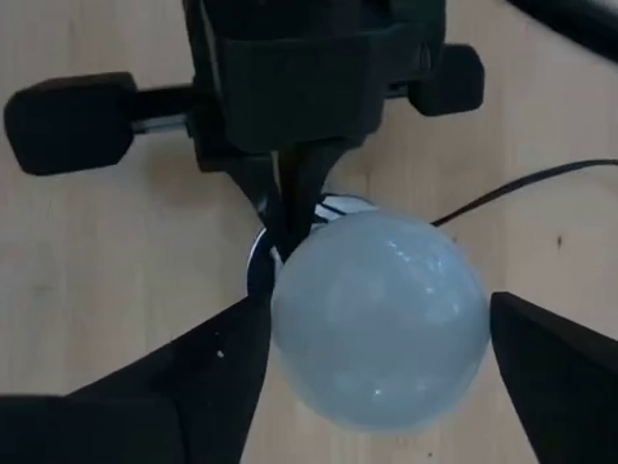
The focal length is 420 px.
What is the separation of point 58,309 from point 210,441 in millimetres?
205

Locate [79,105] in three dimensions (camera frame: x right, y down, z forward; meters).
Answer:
(-0.083, -0.046, 0.158)

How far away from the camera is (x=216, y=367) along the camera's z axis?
0.073m

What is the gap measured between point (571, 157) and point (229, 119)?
0.753ft

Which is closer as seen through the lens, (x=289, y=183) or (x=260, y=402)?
(x=289, y=183)

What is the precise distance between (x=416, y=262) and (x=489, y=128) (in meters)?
0.183

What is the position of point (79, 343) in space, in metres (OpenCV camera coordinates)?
(-0.126, 0.061, 0.239)

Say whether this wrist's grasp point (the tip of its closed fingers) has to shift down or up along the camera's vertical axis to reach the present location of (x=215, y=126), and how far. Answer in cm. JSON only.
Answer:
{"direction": "up", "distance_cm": 6.2}

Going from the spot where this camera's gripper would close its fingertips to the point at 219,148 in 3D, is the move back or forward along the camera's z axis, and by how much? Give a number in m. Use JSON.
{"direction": "forward", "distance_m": 0.069}

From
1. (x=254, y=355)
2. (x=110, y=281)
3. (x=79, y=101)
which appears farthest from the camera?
(x=110, y=281)

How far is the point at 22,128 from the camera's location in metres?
0.154

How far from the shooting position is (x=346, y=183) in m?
0.246

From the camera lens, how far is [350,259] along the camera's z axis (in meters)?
0.105

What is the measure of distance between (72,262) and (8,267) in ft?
0.110

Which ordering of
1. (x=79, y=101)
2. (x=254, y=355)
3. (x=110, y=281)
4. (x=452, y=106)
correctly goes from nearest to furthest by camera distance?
(x=254, y=355) → (x=79, y=101) → (x=452, y=106) → (x=110, y=281)

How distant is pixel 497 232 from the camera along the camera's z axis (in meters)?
0.248

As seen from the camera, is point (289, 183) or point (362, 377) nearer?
point (362, 377)

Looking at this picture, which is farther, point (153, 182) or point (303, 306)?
point (153, 182)

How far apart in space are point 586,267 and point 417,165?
0.411 ft

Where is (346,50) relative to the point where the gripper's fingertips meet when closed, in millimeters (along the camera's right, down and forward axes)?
(-8, -68, 4)

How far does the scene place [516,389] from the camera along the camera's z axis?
0.290 ft

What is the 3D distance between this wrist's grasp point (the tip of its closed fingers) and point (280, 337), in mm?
28

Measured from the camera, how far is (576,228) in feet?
0.818

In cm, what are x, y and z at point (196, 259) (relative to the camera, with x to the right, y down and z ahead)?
(-6.3, 1.6, 24.2)

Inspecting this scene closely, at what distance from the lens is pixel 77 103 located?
0.158 metres

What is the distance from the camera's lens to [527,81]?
25.0 centimetres

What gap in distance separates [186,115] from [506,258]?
0.646 feet
